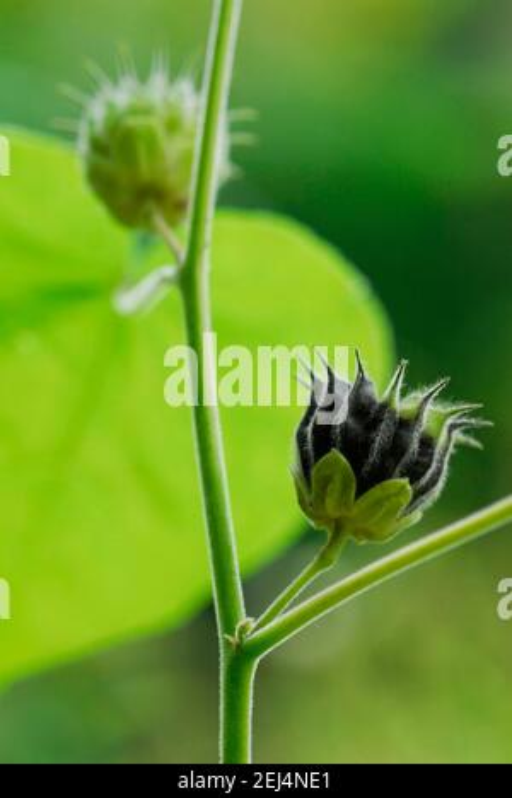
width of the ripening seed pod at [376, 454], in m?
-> 0.021 m.
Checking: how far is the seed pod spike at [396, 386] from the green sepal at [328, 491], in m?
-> 0.013 m.
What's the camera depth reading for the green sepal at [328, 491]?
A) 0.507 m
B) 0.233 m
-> B)
